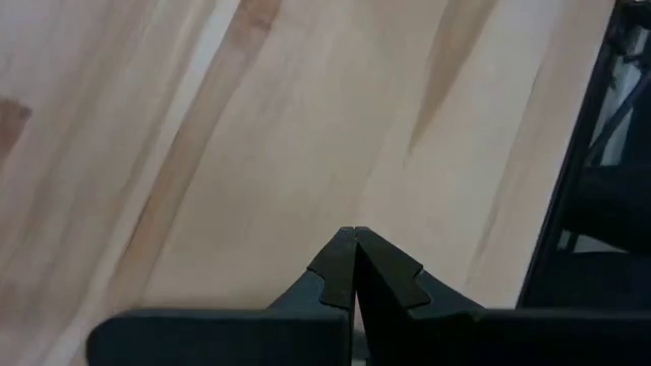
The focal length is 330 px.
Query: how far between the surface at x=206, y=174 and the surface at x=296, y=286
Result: 8.9 centimeters
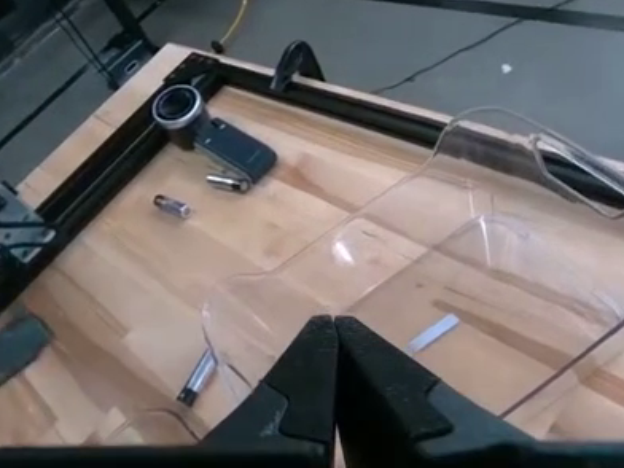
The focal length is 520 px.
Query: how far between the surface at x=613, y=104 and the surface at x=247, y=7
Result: 188.4 centimeters
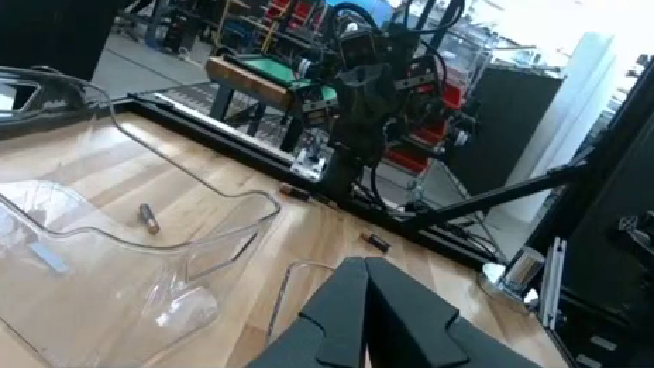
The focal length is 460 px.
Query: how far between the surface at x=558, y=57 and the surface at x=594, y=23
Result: 42.4 centimeters
